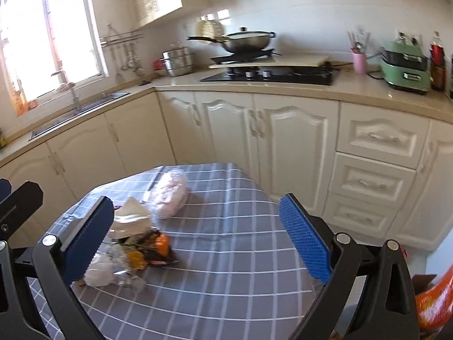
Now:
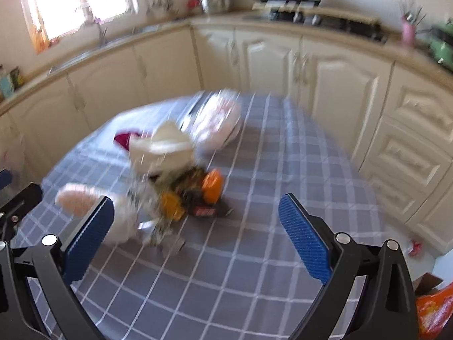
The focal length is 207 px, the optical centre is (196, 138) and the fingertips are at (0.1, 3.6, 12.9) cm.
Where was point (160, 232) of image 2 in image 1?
[130, 277]
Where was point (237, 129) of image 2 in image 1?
[184, 201]
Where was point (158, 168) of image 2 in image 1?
[126, 233]
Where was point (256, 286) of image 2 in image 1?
[197, 309]
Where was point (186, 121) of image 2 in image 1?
[146, 196]
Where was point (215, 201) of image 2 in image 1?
[166, 255]
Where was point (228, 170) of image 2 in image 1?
[176, 233]
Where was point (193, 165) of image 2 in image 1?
[151, 230]
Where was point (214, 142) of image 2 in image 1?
[166, 212]
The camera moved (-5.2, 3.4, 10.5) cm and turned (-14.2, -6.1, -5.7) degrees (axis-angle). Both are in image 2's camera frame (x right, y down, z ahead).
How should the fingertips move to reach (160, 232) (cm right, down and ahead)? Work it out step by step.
Match in image 1: (130, 277)
Lens distortion: too large to triangulate
Depth ≈ 21.0 cm
Right of the camera ≈ -4.0 cm
Down from the camera ≈ 10.4 cm
Offset = (right, down, depth) - fingertips = (-4.0, 10.4, 21.0) - (0.1, 3.6, 12.9) = (-4.1, 6.8, 8.1) cm
Would the fingertips close on that exact spot? no
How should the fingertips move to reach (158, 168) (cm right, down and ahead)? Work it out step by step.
Match in image 1: (126, 233)
Lens distortion: too large to triangulate
Depth ≈ 26.6 cm
Right of the camera = (x - centre x) · depth / focal length = (158 - 196) · 26.6 / 207 = -4.9 cm
Down from the camera = (y - centre y) · depth / focal length = (168 - 138) · 26.6 / 207 = 3.9 cm
Offset = (right, down, depth) - fingertips = (-4.9, 3.9, 26.6) - (0.1, 3.6, 12.9) = (-5.0, 0.3, 13.7) cm
Would the fingertips close on that exact spot? no
